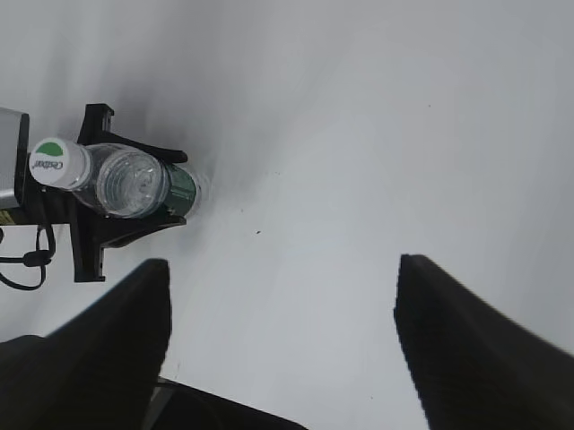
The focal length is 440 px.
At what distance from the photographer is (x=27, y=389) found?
65mm

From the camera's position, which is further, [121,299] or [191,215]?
[191,215]

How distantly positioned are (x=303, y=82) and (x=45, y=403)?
39.6 centimetres

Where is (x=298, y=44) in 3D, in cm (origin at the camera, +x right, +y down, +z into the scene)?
(0.9, -15.1, 43.2)

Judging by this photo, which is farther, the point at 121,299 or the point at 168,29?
the point at 168,29

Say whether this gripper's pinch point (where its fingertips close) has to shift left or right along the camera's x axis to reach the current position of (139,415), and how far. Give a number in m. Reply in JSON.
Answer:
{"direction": "left", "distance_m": 0.033}

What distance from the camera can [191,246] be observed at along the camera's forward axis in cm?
44.9

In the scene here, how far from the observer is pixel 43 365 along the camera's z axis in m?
0.072

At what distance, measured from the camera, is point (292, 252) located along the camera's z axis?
1.385 feet

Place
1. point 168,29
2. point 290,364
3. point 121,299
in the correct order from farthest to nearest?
point 168,29 → point 290,364 → point 121,299

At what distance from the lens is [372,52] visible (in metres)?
0.413

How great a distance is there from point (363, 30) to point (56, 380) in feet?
1.342

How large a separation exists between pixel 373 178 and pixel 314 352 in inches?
6.74

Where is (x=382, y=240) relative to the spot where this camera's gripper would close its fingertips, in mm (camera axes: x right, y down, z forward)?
(86, 13, 281)

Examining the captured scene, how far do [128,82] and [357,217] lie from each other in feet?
0.930

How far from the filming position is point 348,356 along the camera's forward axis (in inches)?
15.92

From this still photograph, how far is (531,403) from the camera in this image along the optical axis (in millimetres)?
60

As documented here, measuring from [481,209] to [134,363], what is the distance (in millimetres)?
350

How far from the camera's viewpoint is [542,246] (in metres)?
0.369

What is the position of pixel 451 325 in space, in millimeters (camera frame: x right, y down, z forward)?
(32, 25, 87)

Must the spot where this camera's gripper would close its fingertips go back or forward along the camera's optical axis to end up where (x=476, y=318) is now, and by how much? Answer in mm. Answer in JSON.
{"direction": "back", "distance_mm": 35}

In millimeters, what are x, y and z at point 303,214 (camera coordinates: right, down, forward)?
(14, 15, 421)

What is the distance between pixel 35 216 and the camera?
36.6 cm

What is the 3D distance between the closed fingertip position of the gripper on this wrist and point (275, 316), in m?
0.315

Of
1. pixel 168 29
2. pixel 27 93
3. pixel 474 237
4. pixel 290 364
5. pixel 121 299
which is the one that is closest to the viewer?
pixel 121 299

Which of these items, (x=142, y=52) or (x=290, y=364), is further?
(x=142, y=52)

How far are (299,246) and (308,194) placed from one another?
51 millimetres
